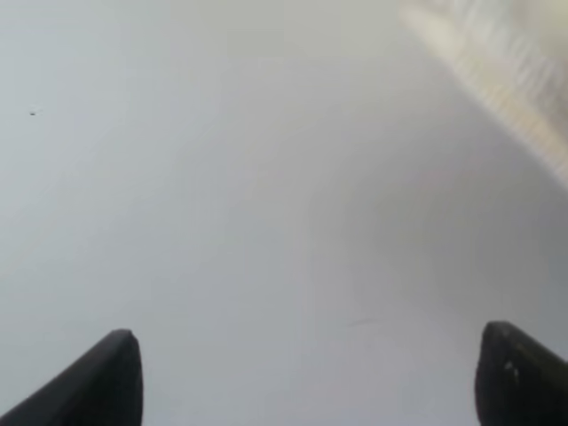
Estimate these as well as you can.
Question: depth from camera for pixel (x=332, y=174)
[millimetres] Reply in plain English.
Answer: 198 millimetres.

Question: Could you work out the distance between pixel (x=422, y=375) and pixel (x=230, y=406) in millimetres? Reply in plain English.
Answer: Best guess: 80 millimetres.

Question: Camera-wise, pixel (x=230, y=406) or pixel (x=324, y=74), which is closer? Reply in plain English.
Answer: The nearer one is pixel (x=324, y=74).

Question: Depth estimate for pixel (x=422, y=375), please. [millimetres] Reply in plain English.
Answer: I'd say 222 millimetres.

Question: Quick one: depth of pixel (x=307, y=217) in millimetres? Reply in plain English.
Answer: Roughly 203 millimetres from the viewpoint.

